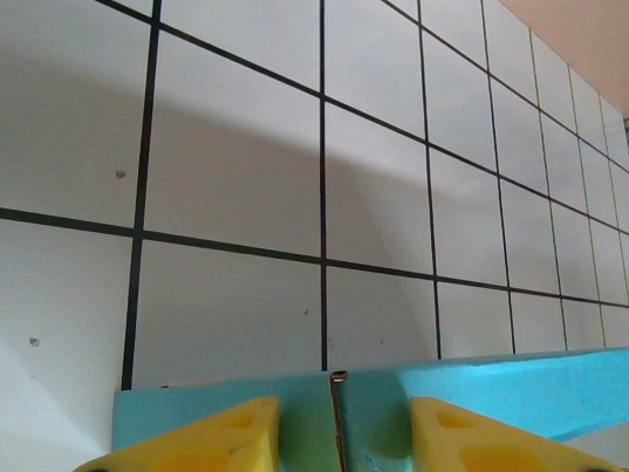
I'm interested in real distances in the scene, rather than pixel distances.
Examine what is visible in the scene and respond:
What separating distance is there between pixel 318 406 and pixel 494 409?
0.054 meters

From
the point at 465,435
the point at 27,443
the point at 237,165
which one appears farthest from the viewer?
the point at 237,165

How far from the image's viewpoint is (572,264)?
468mm

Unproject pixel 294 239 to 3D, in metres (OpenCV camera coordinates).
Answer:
(-0.010, 0.002, 0.245)

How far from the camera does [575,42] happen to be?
20.81 inches

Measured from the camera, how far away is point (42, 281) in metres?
0.169

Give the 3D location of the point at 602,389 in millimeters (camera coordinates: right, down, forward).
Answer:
(97, 52, 149)

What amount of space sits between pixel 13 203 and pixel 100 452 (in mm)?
95

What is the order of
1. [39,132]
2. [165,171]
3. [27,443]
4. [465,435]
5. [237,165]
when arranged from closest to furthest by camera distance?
1. [465,435]
2. [27,443]
3. [39,132]
4. [165,171]
5. [237,165]

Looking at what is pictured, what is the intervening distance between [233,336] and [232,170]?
0.080m

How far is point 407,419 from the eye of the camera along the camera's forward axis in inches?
3.56

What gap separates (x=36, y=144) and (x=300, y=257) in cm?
12.6

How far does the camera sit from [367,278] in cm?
27.4

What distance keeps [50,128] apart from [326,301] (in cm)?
14.9

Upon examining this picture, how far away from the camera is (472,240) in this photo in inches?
13.96

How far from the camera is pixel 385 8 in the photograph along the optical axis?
1.108ft

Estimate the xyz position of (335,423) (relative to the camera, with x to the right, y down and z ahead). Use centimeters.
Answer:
(0.4, 3.3, 8.1)

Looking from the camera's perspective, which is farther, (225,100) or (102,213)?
(225,100)

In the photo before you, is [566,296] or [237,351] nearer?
[237,351]

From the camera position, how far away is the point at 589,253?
50.3cm

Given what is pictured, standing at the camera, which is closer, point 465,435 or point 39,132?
point 465,435

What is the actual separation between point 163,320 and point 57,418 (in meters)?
0.050

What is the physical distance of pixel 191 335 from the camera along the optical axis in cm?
20.0
